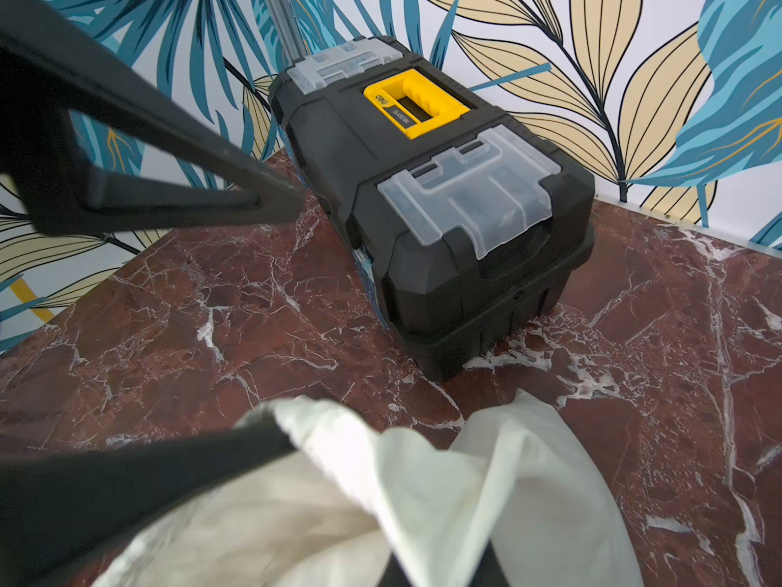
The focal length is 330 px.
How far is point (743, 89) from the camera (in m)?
0.361
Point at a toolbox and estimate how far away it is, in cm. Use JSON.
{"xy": [455, 202], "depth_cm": 25.2}
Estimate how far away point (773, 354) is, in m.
0.349
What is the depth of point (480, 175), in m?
0.267
